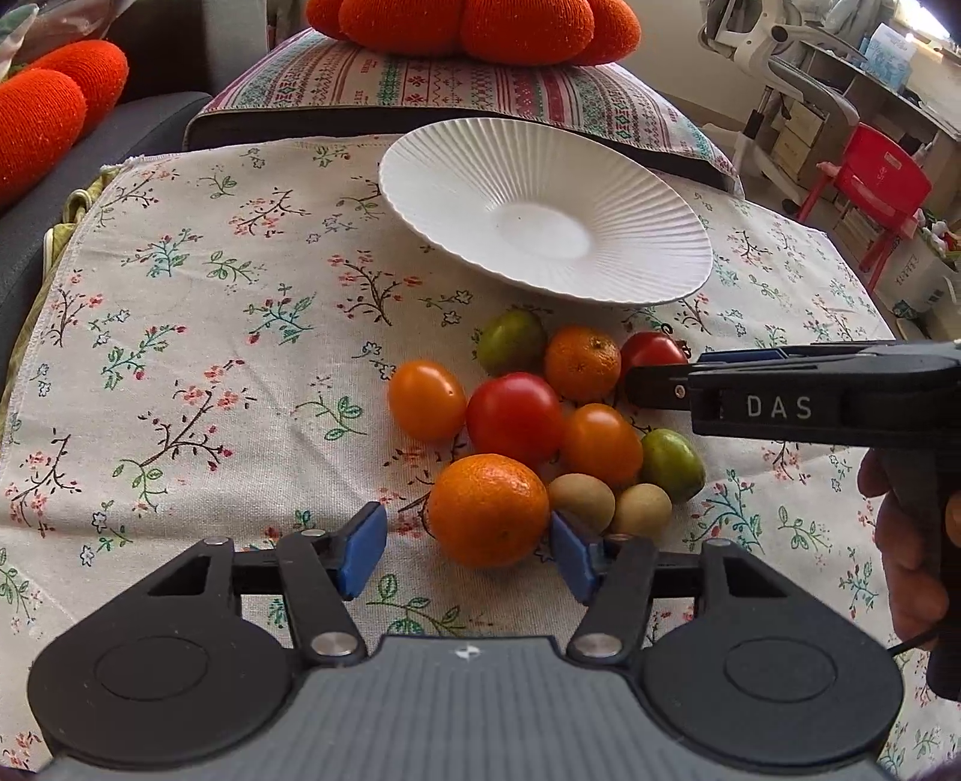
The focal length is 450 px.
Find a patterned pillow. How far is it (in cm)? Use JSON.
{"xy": [315, 85], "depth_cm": 30.6}
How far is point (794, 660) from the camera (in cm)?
4.4
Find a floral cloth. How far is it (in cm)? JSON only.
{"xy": [235, 307], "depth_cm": 21.7}
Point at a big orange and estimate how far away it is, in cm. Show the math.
Pixel: (488, 508)
Edges: (427, 510), (549, 510)
Size in the image = 549 - 427 = 122 px
Physical size ≈ 4.2 cm
Depth = focal length · physical size / size in the image = 450 · 4.2 / 122 = 15.5 cm
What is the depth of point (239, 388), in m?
0.192
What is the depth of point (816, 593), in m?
0.166
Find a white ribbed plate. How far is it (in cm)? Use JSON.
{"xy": [542, 207], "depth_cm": 29.3}
